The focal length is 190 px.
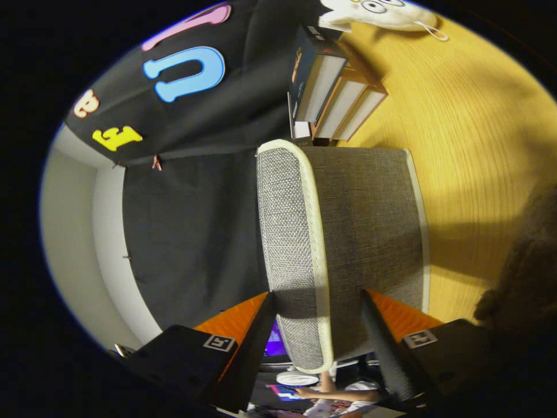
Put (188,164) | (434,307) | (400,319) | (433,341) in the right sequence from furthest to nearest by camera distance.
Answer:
(188,164), (434,307), (400,319), (433,341)

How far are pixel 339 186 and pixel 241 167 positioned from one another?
0.994 metres

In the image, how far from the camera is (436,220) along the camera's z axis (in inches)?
6.49

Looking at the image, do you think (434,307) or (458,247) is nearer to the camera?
(458,247)

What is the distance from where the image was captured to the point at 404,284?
15.8 centimetres

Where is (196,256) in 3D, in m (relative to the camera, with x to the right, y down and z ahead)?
(-0.522, 0.320, 1.074)

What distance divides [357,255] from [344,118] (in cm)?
27.3

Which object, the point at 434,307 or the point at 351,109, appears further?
the point at 351,109

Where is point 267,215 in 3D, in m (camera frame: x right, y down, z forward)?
(-0.009, 0.006, 0.153)

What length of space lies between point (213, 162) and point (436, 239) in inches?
45.60

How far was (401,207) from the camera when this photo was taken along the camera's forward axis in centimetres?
17.6

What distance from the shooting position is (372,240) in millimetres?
160

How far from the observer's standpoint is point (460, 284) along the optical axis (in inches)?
4.59

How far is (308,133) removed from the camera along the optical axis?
1.163 feet

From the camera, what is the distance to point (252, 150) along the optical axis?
1.088 meters

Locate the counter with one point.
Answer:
[483, 133]

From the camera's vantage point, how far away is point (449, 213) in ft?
0.470

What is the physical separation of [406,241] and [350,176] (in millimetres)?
103
